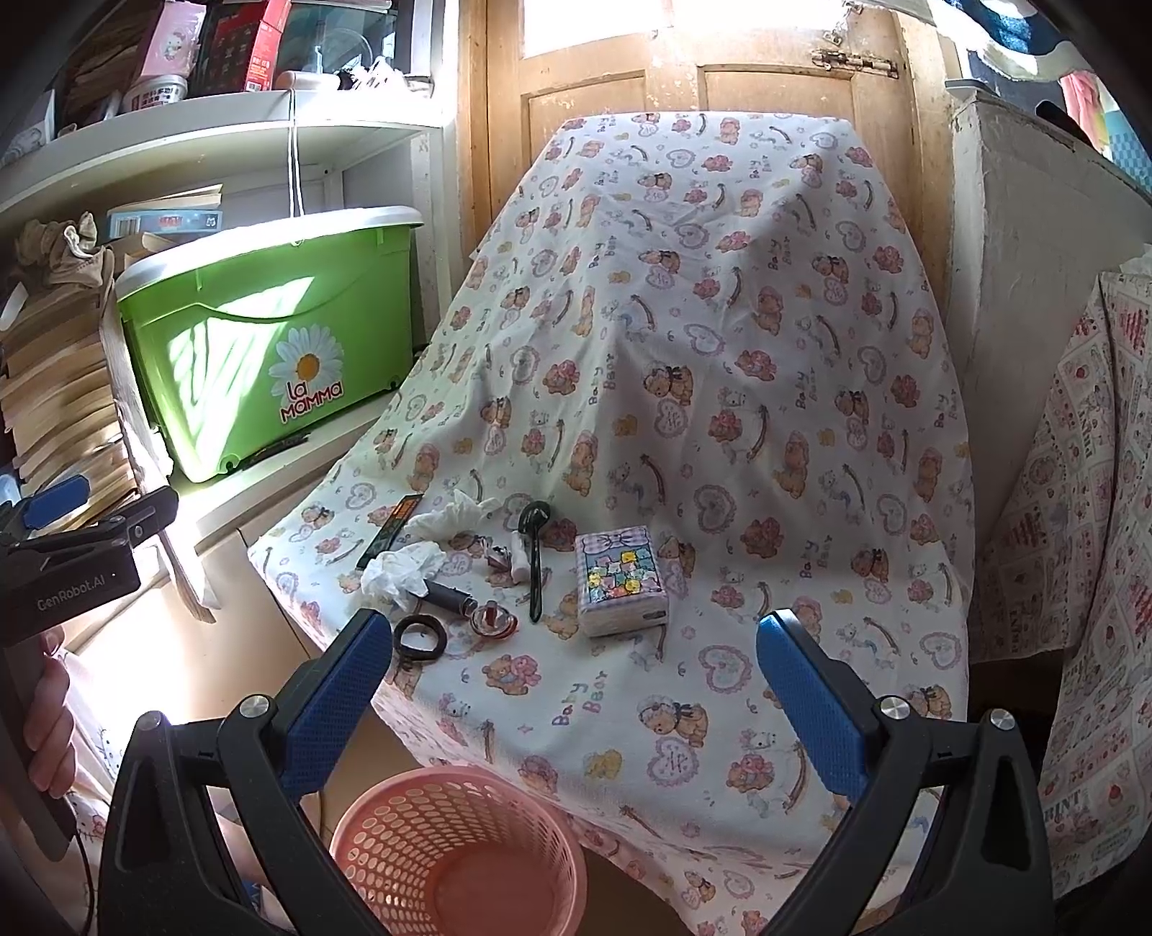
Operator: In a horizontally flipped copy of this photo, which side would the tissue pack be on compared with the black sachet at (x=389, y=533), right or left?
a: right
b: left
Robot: b
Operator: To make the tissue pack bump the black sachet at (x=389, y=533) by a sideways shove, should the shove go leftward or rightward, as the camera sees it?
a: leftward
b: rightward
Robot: a
